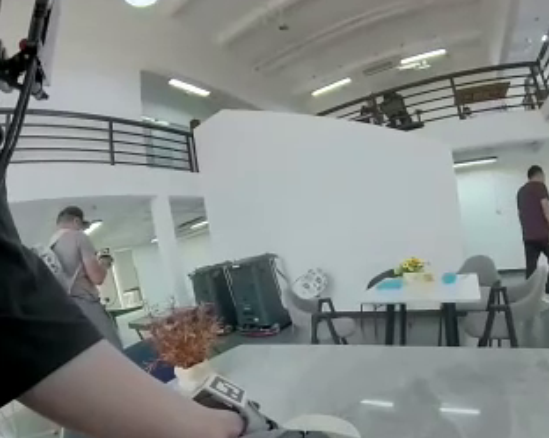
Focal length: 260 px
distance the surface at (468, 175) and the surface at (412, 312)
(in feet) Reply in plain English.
roughly 10.2 ft
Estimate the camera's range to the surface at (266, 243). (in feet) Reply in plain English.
13.5 ft.
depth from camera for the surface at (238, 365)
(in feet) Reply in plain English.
2.6 ft from the camera.
